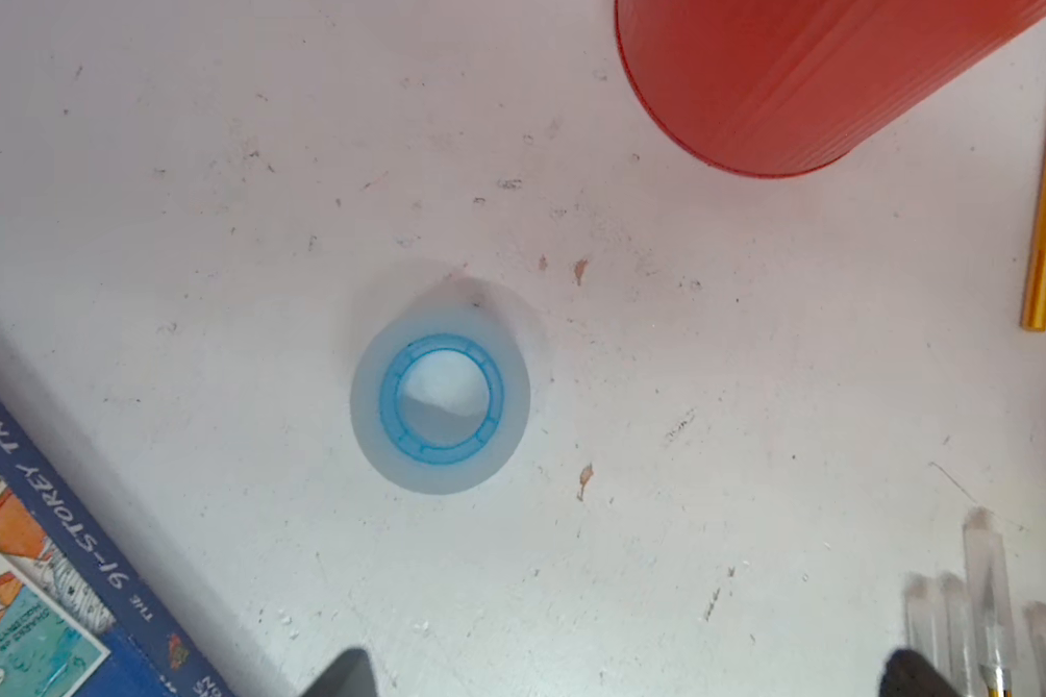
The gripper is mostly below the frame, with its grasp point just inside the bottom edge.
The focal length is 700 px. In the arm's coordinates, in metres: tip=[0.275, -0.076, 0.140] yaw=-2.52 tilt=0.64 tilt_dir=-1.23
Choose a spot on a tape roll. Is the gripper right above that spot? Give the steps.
Tape roll: pixel (437, 399)
Going straight down, the gripper lands at: (543, 534)
Error right in the image ≈ -0.033 m
Error up in the image ≈ 0.038 m
Image right, in the arm's axes = (cos(yaw), sin(yaw)) = (cos(-2.52), sin(-2.52)) = (-0.813, -0.582)
Image up, in the arm's axes = (-sin(yaw), cos(yaw)) = (0.582, -0.813)
Move = error right * image right + error up * image up = -0.033 * (-0.813, -0.582) + 0.038 * (0.582, -0.813) = (0.049, -0.012) m
New position = tip + move = (0.275, -0.076) + (0.049, -0.012) = (0.324, -0.088) m
Distance to move = sqrt(0.049^2 + (-0.012)^2) = 0.050 m
Lined up (within 0.02 m)? 0.050 >= 0.02, so no
